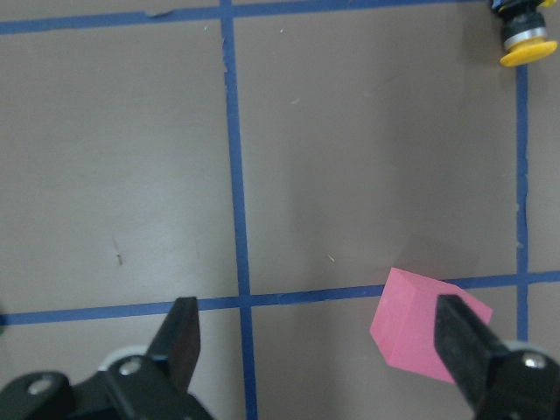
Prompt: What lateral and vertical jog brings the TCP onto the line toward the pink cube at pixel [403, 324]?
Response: 0.068 m to the right and 0.068 m down to line up with the pink cube at pixel [403, 324].

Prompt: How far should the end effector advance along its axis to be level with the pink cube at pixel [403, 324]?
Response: About 0.118 m.

